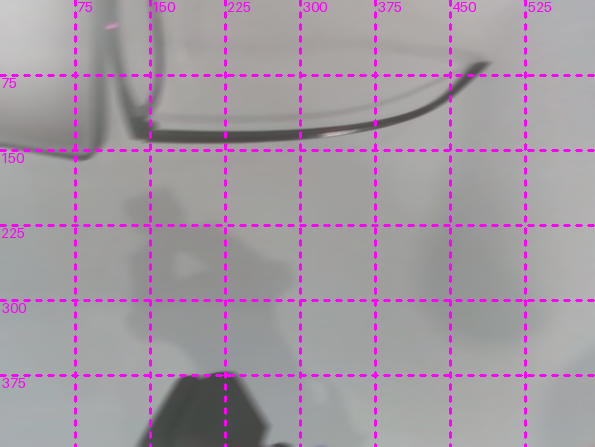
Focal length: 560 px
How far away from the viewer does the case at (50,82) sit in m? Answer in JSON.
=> {"result_m": 0.258}
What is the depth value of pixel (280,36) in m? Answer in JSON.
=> {"result_m": 0.247}
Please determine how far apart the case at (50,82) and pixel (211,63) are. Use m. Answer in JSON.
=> {"result_m": 0.074}
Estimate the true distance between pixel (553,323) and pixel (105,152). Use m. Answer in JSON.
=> {"result_m": 0.243}
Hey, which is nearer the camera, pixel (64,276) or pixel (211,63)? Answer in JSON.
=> {"result": "pixel (211,63)"}
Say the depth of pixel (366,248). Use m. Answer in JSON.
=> {"result_m": 0.286}
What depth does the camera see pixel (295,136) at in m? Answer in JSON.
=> {"result_m": 0.265}
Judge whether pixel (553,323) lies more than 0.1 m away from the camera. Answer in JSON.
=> {"result": true}
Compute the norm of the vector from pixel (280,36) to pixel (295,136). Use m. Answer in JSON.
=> {"result_m": 0.045}
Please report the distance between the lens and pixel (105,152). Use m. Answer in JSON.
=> {"result_m": 0.282}
